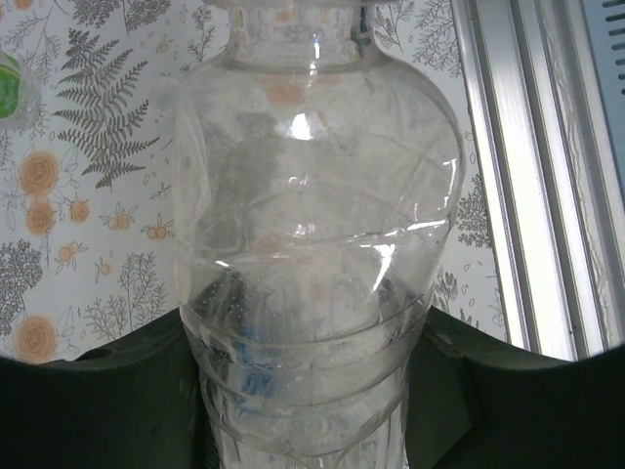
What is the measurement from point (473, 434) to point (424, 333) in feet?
0.10

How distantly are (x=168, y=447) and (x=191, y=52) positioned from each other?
33.1 cm

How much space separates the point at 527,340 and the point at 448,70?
20.7 centimetres

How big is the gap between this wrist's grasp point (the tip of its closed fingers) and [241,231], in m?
0.17

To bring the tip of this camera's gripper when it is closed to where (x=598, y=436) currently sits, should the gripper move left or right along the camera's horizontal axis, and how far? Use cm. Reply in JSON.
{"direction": "right", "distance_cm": 2.8}

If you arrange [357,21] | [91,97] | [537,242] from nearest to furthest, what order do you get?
[537,242] → [357,21] → [91,97]

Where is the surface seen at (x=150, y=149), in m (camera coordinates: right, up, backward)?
(-0.135, 0.073, -0.326)

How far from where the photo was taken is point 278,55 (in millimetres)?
315

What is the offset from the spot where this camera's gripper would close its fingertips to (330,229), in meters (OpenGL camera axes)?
(0.016, 0.024, -0.153)

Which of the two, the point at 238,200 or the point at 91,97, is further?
the point at 91,97

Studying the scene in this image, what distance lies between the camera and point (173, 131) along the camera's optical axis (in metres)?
0.33

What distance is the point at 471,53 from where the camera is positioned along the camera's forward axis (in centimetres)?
29.1

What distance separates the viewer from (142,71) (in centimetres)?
33.5

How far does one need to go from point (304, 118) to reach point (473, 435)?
0.28 metres

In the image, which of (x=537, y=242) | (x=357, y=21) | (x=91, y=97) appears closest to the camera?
(x=537, y=242)

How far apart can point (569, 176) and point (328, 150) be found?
17.7cm

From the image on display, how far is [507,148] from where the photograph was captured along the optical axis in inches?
11.01

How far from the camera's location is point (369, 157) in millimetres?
303

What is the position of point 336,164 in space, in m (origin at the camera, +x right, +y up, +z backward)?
(0.022, 0.057, -0.307)

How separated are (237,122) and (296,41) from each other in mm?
81

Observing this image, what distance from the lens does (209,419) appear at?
0.10 m

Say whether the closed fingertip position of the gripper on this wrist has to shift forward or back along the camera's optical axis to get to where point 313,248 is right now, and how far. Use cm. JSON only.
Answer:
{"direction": "forward", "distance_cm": 15.0}

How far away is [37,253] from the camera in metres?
0.33

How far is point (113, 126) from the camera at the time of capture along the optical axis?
0.33m

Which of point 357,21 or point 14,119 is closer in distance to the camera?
point 357,21

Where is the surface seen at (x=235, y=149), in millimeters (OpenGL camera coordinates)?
(-60, 71, -315)

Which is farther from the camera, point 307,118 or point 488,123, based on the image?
point 307,118
